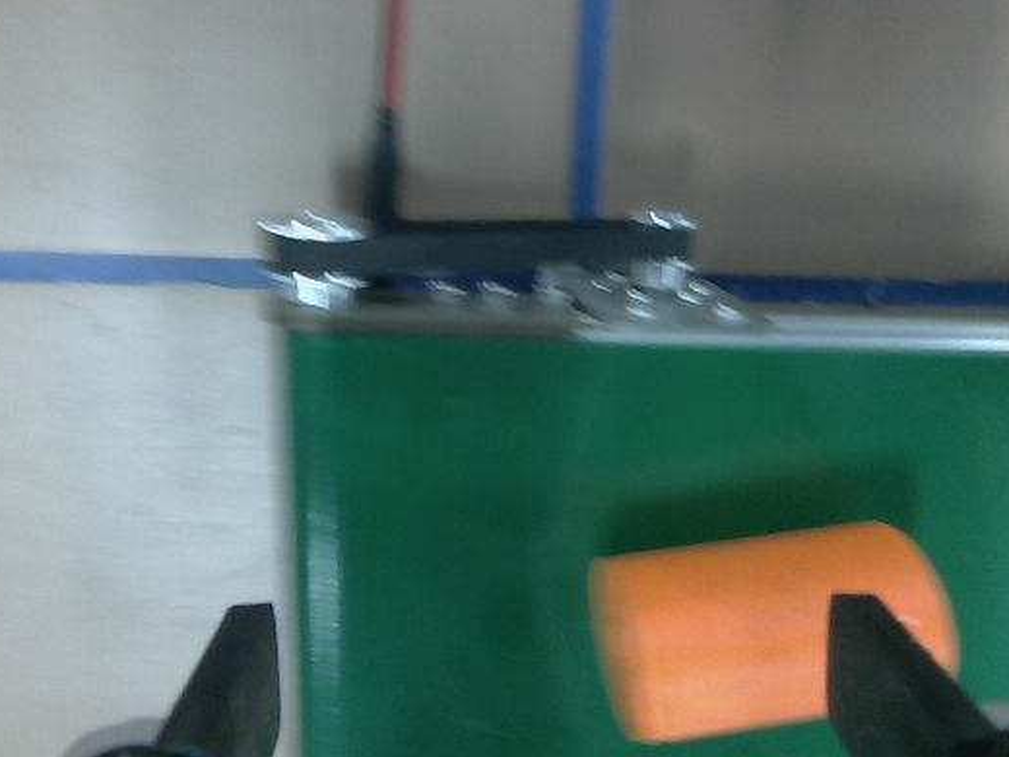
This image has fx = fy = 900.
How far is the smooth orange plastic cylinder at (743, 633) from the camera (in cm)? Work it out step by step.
Actual size ≈ 9.7 cm
Opposite edges: (601, 655), (948, 603)
Apparent size = √((948 − 601)² + (655 − 603)²) = 351 px
Distance = focal length × actual size ÷ apparent size = 900 × 9.7 ÷ 351 = 24.9 cm
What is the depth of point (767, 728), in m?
0.27
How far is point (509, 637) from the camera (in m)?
0.26
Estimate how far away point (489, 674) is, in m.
0.26
